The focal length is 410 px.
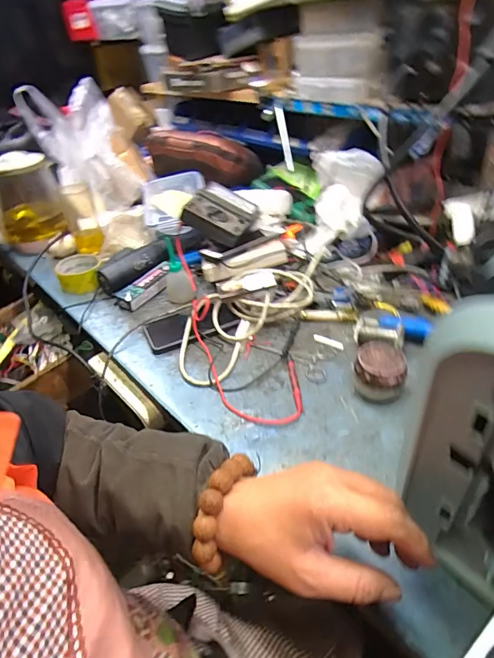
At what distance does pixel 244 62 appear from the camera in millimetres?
983

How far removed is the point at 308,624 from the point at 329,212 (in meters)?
0.623

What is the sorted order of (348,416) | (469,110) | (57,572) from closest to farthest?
(57,572)
(348,416)
(469,110)

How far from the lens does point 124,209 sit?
39.04 inches

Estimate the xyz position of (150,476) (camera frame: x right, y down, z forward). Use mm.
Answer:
(-82, 125, 344)

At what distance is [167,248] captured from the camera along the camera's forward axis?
2.708 ft

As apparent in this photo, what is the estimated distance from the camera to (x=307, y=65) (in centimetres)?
80.1

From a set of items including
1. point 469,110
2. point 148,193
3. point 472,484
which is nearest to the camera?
point 472,484

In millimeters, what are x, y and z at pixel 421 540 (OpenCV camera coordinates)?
(117, 142, 273)

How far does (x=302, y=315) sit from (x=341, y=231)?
0.192 m

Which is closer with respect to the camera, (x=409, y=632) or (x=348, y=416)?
(x=409, y=632)

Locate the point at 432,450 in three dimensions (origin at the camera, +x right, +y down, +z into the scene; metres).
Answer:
(0.136, 0.089, 0.297)

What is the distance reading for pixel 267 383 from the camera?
558 millimetres

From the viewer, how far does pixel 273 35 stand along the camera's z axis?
3.014 ft

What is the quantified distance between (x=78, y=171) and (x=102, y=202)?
0.085 meters

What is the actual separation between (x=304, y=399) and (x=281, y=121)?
0.653 metres

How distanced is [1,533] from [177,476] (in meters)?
0.132

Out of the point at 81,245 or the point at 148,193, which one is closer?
the point at 81,245

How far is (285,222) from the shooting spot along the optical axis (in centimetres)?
87.5

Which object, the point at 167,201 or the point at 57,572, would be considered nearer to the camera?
the point at 57,572

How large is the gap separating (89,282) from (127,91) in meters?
0.941

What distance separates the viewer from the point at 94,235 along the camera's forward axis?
2.857 feet

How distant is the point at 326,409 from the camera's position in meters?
0.512
